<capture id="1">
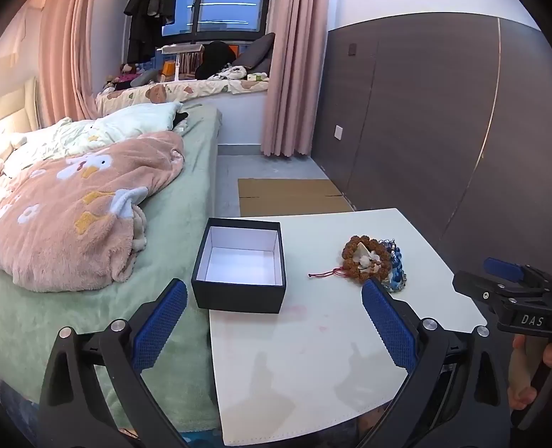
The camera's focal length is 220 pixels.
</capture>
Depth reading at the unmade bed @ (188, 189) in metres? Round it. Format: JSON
{"result_m": 0.50}
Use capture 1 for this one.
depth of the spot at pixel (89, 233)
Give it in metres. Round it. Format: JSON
{"result_m": 0.24}
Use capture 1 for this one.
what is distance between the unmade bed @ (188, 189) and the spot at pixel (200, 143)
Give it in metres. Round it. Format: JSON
{"result_m": 0.33}
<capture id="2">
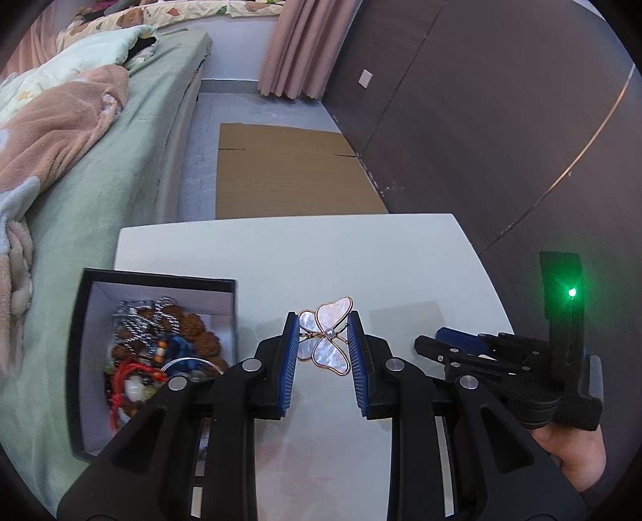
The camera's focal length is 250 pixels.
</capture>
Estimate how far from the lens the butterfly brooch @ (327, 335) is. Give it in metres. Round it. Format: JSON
{"result_m": 0.13}
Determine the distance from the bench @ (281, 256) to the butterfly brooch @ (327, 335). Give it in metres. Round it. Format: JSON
{"result_m": 0.11}
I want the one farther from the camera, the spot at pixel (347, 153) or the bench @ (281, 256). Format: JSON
{"result": "spot at pixel (347, 153)"}
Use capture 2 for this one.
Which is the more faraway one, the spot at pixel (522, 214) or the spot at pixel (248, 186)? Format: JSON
{"result": "spot at pixel (248, 186)"}
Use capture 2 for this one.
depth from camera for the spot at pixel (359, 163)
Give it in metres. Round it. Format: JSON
{"result_m": 1.19}
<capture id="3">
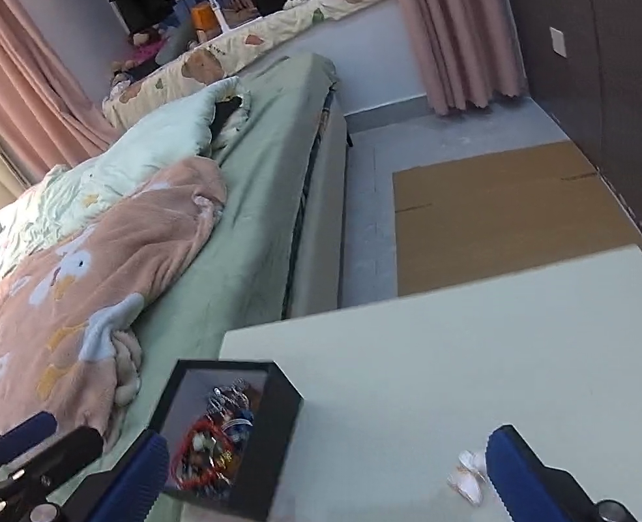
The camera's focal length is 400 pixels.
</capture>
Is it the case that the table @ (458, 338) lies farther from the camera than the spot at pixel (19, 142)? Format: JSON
{"result": false}
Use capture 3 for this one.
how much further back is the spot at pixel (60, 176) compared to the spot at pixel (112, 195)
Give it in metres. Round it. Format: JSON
{"result_m": 0.38}
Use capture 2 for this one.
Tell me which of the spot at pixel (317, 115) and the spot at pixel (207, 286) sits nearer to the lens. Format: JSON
{"result": "spot at pixel (207, 286)"}
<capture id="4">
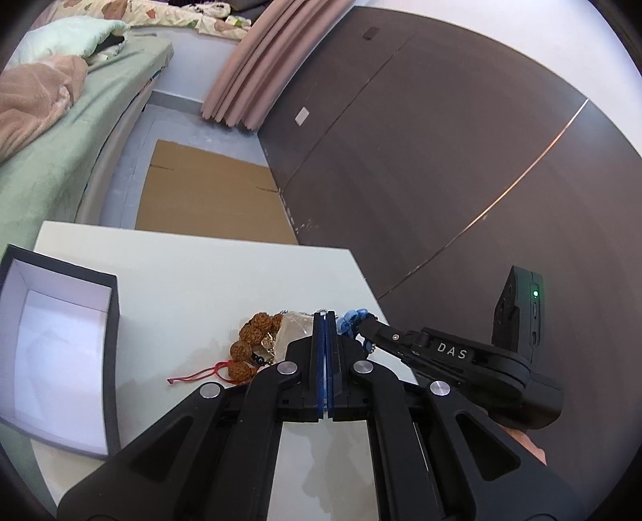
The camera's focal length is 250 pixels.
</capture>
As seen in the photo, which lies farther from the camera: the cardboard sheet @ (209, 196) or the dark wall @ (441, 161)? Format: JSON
{"result": "cardboard sheet"}
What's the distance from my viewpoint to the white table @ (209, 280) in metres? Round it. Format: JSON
{"result_m": 0.23}
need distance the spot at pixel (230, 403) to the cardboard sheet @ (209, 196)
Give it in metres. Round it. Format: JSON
{"result_m": 1.03}
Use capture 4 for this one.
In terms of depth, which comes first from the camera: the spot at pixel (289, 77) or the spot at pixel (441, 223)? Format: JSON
{"result": "spot at pixel (441, 223)"}
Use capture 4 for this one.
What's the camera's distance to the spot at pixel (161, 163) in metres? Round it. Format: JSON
{"result_m": 0.88}
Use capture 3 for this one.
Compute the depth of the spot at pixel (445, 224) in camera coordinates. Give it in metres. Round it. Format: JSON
{"result_m": 1.12}
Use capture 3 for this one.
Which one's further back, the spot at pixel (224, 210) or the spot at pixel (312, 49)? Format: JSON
{"result": "spot at pixel (312, 49)"}
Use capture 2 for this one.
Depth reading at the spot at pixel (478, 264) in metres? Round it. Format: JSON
{"result_m": 0.31}
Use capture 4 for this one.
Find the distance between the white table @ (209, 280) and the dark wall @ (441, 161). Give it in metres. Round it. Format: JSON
{"result_m": 0.72}
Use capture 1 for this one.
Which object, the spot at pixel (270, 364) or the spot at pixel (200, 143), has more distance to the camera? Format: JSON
{"result": "spot at pixel (200, 143)"}
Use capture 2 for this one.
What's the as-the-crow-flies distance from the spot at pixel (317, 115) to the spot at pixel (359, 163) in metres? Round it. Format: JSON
{"result_m": 0.50}
